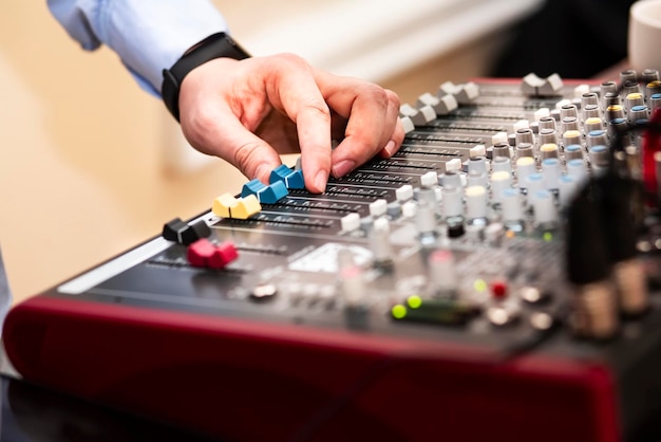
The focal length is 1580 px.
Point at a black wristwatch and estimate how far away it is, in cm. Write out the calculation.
Location: (192, 62)
Edges: (162, 95), (230, 37)
Apparent size = sqrt((230 - 162)**2 + (95 - 37)**2) = 89 px
True size ~ 5.2 cm
Distance from the camera = focal length * true size / apparent size = 1580 * 5.2 / 89 = 92.3 cm
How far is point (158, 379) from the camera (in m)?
0.658
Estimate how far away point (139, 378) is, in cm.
66.3
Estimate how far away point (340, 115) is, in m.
0.848
